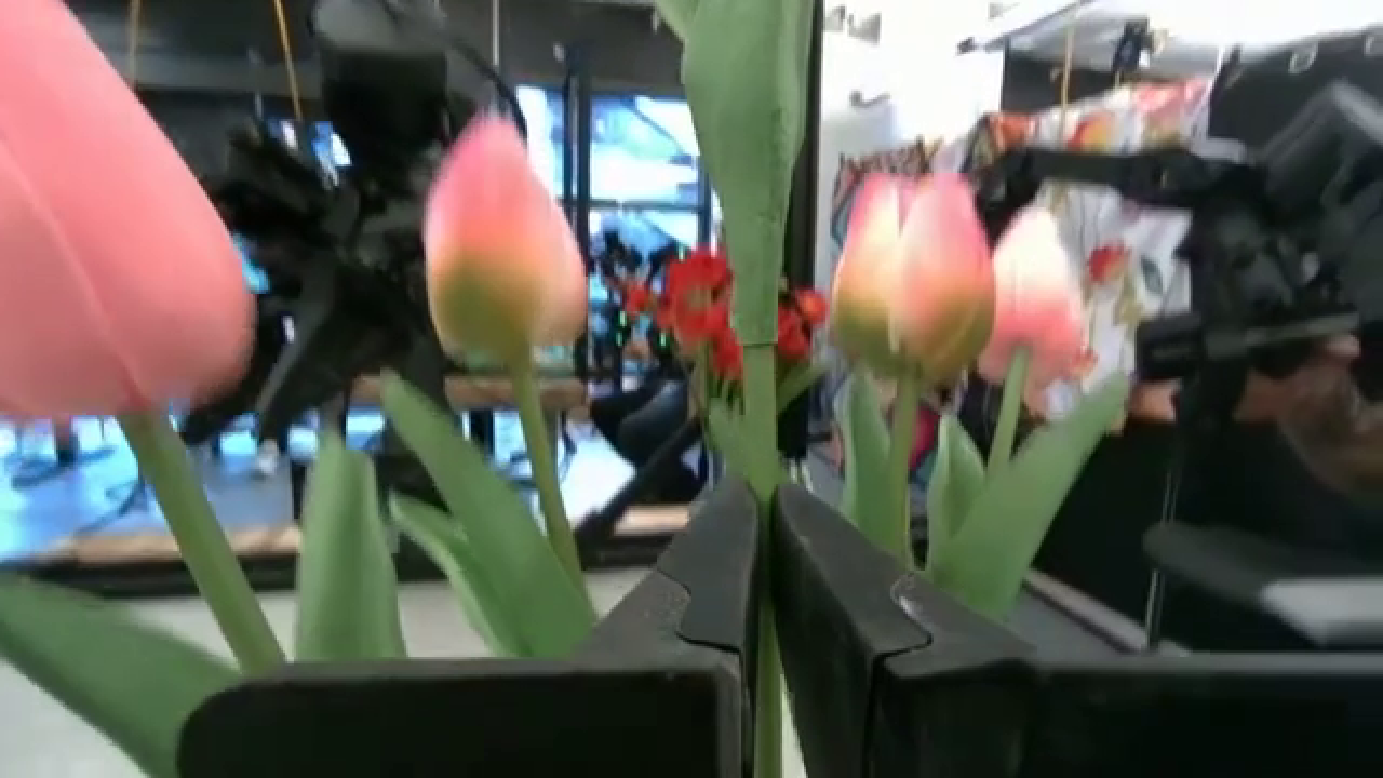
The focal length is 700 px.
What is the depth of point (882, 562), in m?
0.077
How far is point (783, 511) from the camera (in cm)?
9.4
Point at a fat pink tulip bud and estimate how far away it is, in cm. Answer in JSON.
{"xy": [506, 269], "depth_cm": 16.3}
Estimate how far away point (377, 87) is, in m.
0.342
